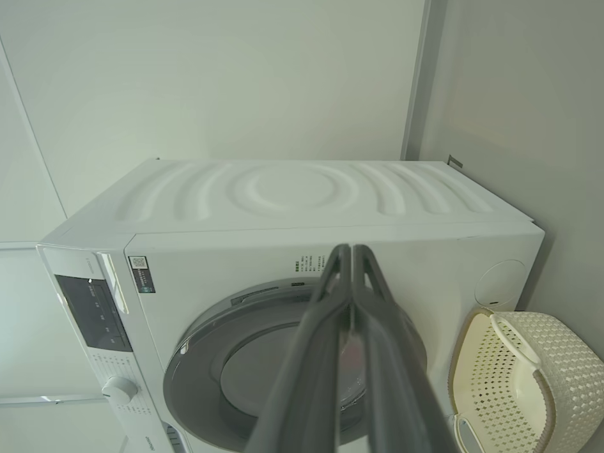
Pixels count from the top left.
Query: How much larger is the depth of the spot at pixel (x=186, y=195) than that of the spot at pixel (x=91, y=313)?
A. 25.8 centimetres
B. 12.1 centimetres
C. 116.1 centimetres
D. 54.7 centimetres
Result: B
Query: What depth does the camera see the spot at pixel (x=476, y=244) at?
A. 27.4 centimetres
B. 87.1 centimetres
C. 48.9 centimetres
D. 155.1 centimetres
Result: C
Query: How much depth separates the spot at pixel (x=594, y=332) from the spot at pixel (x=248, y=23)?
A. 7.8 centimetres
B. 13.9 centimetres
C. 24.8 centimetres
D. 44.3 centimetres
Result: D
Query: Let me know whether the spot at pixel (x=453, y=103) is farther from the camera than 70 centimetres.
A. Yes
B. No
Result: A
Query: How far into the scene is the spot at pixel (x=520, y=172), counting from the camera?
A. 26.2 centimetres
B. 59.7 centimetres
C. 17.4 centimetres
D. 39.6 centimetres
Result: B
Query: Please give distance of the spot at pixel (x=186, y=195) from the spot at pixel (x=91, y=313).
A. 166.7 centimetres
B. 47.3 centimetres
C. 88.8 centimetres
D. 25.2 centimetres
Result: D
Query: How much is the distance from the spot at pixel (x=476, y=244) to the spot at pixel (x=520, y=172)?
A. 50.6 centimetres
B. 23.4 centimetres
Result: B
